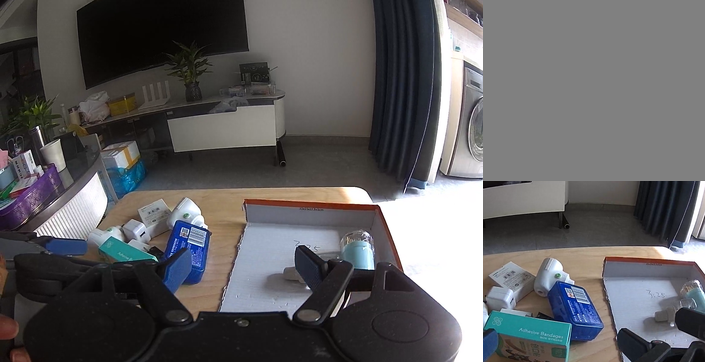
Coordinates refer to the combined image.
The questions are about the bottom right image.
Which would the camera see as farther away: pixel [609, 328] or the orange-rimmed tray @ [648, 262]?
the orange-rimmed tray @ [648, 262]
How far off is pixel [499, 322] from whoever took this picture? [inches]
about 7.3 inches
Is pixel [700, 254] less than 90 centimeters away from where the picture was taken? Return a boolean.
false
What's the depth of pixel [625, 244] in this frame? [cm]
about 127.9 centimeters
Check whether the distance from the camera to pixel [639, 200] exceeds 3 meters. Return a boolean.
false
